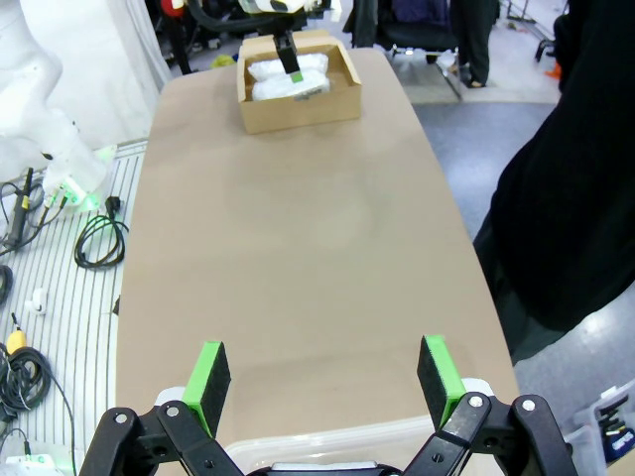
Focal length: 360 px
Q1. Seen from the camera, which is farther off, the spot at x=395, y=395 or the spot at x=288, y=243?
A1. It would be the spot at x=288, y=243.

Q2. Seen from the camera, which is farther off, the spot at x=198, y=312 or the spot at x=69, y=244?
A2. It would be the spot at x=69, y=244.

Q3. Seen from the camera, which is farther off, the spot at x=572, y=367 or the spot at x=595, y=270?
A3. It would be the spot at x=572, y=367.

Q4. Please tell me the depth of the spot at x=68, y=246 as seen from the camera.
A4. It's 77.2 cm away.

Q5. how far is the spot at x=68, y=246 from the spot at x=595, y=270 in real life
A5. It comes to 112.9 cm.

